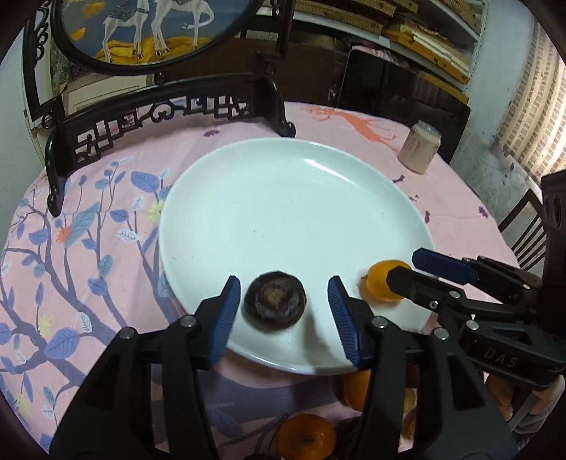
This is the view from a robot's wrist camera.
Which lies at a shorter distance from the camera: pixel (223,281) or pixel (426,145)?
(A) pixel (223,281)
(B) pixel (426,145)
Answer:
(A) pixel (223,281)
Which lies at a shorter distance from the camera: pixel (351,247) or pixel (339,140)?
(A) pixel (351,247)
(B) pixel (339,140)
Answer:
(A) pixel (351,247)
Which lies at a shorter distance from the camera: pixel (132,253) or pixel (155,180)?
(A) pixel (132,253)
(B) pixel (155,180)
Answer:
(A) pixel (132,253)
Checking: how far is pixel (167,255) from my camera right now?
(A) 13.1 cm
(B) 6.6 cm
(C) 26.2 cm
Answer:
(A) 13.1 cm
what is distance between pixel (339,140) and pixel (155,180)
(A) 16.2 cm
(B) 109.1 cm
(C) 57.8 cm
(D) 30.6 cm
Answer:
(D) 30.6 cm
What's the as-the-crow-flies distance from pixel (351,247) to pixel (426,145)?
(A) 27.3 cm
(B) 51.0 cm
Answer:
(A) 27.3 cm
